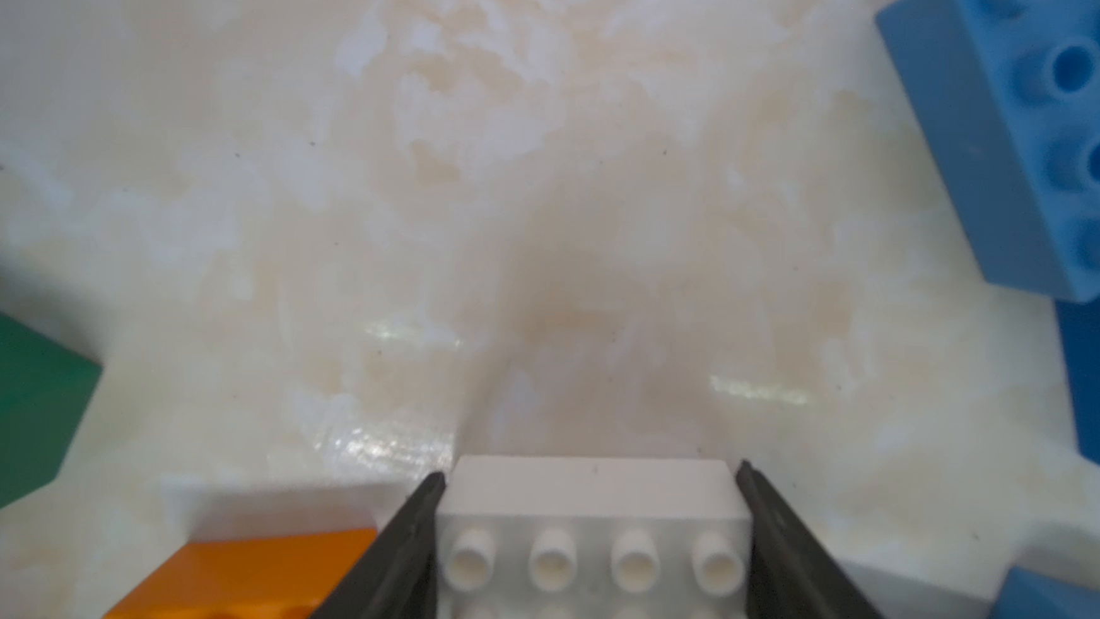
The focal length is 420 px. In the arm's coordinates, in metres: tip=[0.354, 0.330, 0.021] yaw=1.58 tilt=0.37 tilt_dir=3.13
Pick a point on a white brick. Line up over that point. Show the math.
White brick: at (592, 528)
Where the gripper would land: (595, 506)
Offset right in the picture ≈ -0.001 m
Offset up in the picture ≈ 0.009 m (as if seen from straight overhead; perspective puts the point's pixel below the landing spot)
Picture right, in the arm's axes = (cos(yaw), sin(yaw)) = (cos(1.58), sin(1.58)) = (-0.009, 1.000)
Picture up, in the arm's axes = (-sin(yaw), cos(yaw)) = (-1.000, -0.009)
Move = offset right × picture right + offset up × picture up = -0.001 × (-0.009, 1.000) + 0.009 × (-1.000, -0.009) = (-0.009, -0.001) m
Target = tip + move = (0.354, 0.330) + (-0.009, -0.001) = (0.345, 0.329) m
Length of the move = √((-0.009)² + (-0.001)²) = 0.009 m
Already lined up (within 0.02 m)? 0.009 < 0.02, so yes
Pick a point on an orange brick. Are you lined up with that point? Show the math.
Orange brick: at (243, 592)
Where the gripper would land: (595, 506)
Offset right in the picture ≈ -0.073 m
Offset up in the picture ≈ -0.012 m
Picture right, in the arm's axes = (cos(yaw), sin(yaw)) = (cos(1.58), sin(1.58)) = (-0.009, 1.000)
Picture up, in the arm's axes = (-sin(yaw), cos(yaw)) = (-1.000, -0.009)
Move = offset right × picture right + offset up × picture up = -0.073 × (-0.009, 1.000) + (-0.012) × (-1.000, -0.009) = (0.013, -0.073) m
Target = tip + move = (0.354, 0.330) + (0.013, -0.073) = (0.367, 0.257) m
Length of the move = √(0.013² + (-0.073)²) = 0.074 m
Lined up (within 0.02 m)? 0.074 ≥ 0.02, so no
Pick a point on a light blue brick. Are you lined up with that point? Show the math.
Light blue brick: at (1061, 108)
Where the gripper would land: (595, 506)
Offset right in the picture ≈ 0.083 m
Offset up in the picture ≈ 0.079 m
Picture right, in the arm's axes = (cos(yaw), sin(yaw)) = (cos(1.58), sin(1.58)) = (-0.009, 1.000)
Picture up, in the arm's axes = (-sin(yaw), cos(yaw)) = (-1.000, -0.009)
Move = offset right × picture right + offset up × picture up = 0.083 × (-0.009, 1.000) + 0.079 × (-1.000, -0.009) = (-0.080, 0.082) m
Target = tip + move = (0.354, 0.330) + (-0.080, 0.082) = (0.274, 0.412) m
Length of the move = √((-0.080)² + 0.082²) = 0.115 m
Lined up (within 0.02 m)? 0.115 ≥ 0.02, so no
